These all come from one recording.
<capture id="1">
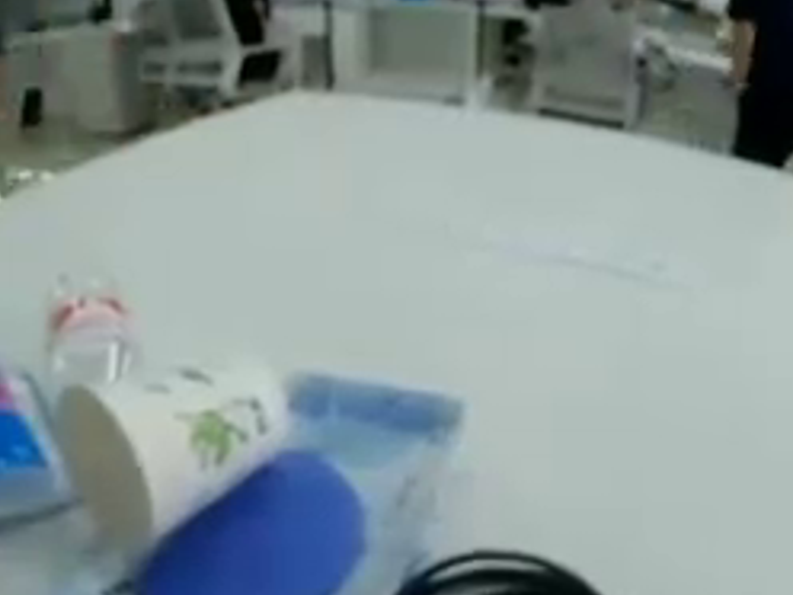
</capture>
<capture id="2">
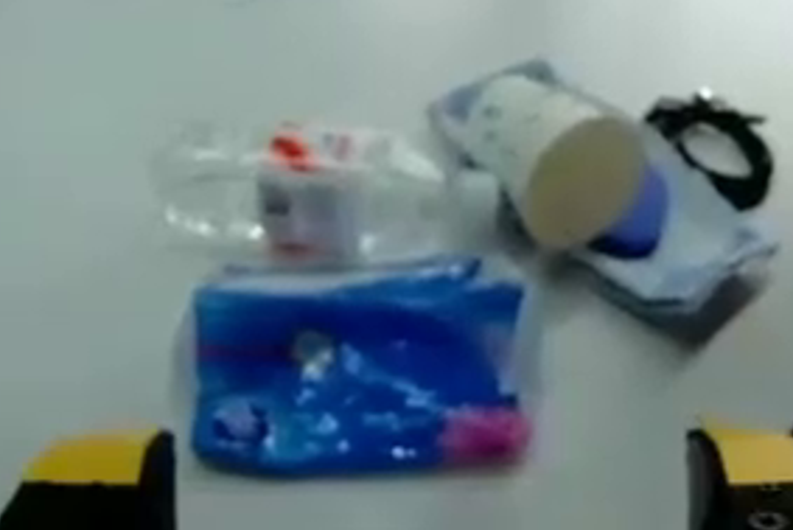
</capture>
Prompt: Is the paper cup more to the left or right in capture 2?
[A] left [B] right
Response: [B] right

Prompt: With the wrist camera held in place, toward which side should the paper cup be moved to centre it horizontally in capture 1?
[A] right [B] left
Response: [A] right

